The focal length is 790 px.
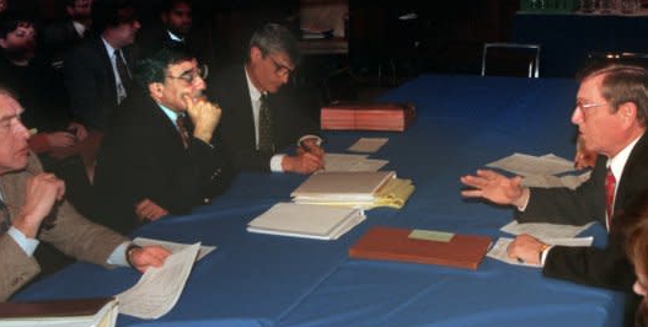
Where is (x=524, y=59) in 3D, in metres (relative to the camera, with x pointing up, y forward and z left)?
(0.86, 6.46, -1.67)

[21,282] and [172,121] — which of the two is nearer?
[21,282]

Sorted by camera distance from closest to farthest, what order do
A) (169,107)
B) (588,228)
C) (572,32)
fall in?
1. (588,228)
2. (169,107)
3. (572,32)

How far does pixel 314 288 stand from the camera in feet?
7.38

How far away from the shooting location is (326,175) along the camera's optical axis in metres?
3.17

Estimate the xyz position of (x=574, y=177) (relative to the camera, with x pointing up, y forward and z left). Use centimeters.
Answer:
(-6, 319, -103)

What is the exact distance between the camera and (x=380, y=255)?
242cm

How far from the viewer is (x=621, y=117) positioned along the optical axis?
8.51ft

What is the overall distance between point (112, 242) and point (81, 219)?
21cm

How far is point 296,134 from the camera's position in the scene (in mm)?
4257

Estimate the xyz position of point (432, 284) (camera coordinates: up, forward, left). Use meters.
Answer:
(-0.34, 2.23, -0.31)

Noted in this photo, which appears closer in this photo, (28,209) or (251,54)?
(28,209)

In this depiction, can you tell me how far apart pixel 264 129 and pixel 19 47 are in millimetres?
1939

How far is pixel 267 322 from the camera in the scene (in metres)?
2.04

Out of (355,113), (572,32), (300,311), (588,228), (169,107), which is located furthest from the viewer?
(572,32)

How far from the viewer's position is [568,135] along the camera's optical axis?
397 cm

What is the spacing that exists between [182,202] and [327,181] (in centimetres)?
55

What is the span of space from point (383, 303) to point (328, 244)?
492 mm

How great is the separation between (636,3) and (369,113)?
478 cm

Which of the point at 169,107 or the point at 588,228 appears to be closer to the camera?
the point at 588,228

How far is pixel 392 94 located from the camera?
5273 millimetres

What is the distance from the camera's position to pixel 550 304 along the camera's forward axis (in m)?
2.08

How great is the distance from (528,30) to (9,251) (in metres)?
6.45
